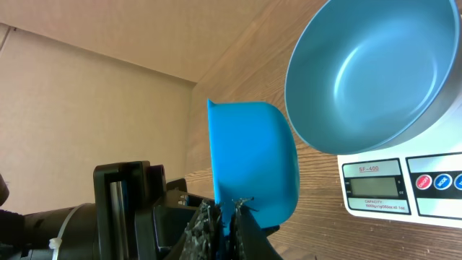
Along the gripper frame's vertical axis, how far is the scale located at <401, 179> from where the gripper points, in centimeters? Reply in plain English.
The gripper's vertical error to the scale located at <401, 179>, expressed in its own frame, is 7 centimeters down.
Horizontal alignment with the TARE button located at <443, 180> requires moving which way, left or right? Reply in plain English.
Aligning the TCP with the TARE button located at <443, 180> requires a shift to the right.
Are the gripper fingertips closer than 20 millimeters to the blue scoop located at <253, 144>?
no
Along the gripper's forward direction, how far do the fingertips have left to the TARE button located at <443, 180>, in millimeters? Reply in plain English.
Depth-wise, along the approach, the TARE button located at <443, 180> lies in front of the fingers by 98 millimeters.
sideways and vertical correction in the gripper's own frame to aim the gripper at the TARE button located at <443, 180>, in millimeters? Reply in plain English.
The sideways and vertical offset from the gripper's axis to the TARE button located at <443, 180> is 189 millimeters right and 56 millimeters down.
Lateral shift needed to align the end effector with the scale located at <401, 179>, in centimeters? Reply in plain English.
The side-to-side move that centers the gripper on the scale located at <401, 179> is 17 centimeters right.
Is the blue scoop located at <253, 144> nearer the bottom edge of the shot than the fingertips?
No.
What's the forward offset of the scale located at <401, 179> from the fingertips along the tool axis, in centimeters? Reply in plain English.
Only counting the approach direction, the scale located at <401, 179> is forward of the fingertip plane by 12 centimeters.
